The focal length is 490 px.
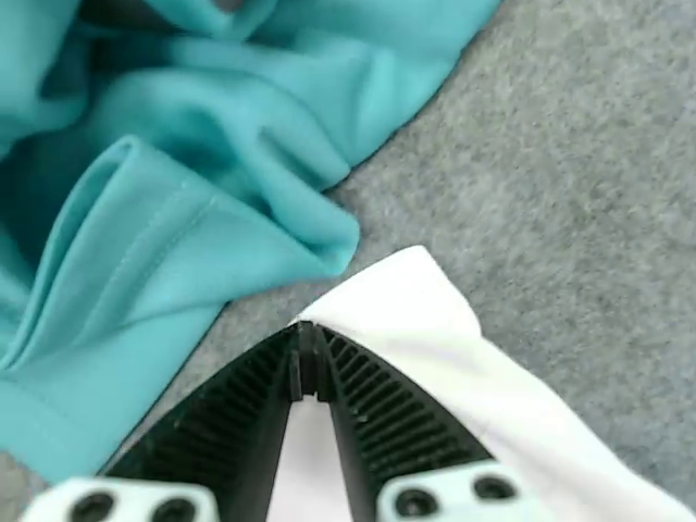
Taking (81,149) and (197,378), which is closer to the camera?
(81,149)

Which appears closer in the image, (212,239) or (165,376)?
(212,239)

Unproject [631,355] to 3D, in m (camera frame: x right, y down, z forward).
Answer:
(0.079, 0.026, 0.134)

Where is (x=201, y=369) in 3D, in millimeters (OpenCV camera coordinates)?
(-35, 29, 129)

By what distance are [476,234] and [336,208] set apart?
39 millimetres

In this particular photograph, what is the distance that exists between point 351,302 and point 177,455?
2.18 inches

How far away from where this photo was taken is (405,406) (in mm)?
95

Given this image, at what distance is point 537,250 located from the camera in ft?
0.42

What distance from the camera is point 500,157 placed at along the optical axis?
0.400 ft

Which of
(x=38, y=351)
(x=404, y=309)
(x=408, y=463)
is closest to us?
(x=408, y=463)

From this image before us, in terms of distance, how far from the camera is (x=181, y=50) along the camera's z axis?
94mm

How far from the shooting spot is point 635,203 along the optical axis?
126 millimetres

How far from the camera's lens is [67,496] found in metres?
0.07

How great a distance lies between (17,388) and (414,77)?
12.1 cm

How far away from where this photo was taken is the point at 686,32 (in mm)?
118

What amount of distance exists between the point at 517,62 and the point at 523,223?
0.127 ft

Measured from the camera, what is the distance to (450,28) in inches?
4.10

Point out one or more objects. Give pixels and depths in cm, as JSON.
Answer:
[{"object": "crumpled teal shirt", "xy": [164, 218], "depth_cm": 9.7}]
